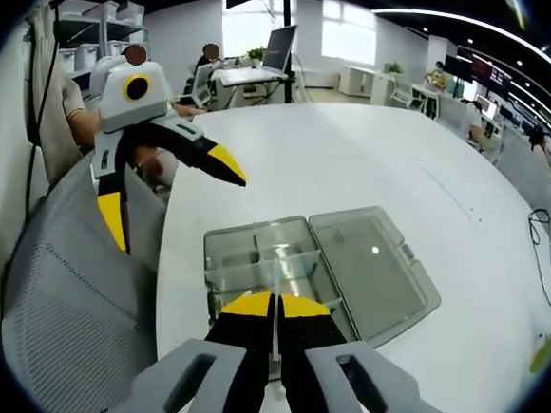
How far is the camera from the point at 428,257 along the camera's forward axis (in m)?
0.23

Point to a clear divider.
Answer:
[275,272]

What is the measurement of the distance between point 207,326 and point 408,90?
375.6 cm

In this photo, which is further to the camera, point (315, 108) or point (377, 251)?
point (315, 108)

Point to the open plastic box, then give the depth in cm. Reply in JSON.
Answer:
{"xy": [221, 248], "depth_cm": 22.5}

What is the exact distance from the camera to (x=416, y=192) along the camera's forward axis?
1.088 feet

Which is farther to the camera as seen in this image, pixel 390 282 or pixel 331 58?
pixel 331 58

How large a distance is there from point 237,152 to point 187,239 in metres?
0.24

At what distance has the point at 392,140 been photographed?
0.51 m

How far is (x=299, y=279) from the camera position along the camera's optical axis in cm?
21.9

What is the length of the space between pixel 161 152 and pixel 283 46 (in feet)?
2.55

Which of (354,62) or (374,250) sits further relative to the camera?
(354,62)

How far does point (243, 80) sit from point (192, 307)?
0.79 meters

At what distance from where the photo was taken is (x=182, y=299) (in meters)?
0.20

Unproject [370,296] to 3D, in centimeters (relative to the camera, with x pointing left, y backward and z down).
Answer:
(-9.7, -17.3, 9.2)

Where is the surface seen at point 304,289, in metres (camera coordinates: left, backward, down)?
(-0.032, -0.209, 0.092)

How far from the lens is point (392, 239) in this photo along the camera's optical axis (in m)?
0.22

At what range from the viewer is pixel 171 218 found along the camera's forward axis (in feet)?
0.96

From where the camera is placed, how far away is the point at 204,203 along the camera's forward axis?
1.038ft
